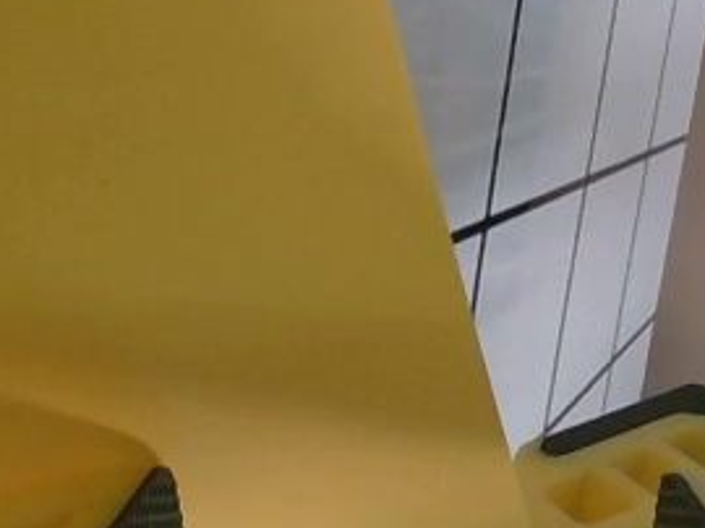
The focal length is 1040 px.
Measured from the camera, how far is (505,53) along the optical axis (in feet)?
0.898

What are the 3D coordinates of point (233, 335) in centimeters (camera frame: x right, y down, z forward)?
(-1.1, 0.6, 9.8)

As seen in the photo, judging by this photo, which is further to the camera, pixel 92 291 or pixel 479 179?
pixel 479 179

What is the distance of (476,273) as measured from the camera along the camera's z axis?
0.295 meters

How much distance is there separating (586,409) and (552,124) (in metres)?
0.179

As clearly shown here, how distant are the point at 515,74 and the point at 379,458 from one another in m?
0.196

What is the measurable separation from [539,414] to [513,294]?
3.22 inches

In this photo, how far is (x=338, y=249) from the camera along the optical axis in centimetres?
10.0

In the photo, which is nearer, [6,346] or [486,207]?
[6,346]

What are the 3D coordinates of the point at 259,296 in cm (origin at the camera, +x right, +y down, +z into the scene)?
(-0.9, 0.3, 9.8)

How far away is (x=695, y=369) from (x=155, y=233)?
0.568 m

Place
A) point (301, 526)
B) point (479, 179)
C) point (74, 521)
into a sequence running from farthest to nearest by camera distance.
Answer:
1. point (479, 179)
2. point (301, 526)
3. point (74, 521)

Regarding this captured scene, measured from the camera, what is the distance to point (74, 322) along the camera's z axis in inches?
3.62

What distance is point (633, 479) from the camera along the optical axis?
15.4cm

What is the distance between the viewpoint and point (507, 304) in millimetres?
327

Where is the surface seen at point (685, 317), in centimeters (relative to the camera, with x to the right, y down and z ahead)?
(19.6, 3.1, 60.7)

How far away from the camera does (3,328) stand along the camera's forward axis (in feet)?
0.294

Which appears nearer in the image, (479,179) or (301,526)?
(301,526)

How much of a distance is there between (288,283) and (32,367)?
0.078 ft

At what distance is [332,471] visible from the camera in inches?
4.22

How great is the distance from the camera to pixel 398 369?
10.7cm

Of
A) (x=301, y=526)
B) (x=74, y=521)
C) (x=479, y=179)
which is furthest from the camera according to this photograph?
(x=479, y=179)

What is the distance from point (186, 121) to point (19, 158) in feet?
0.047
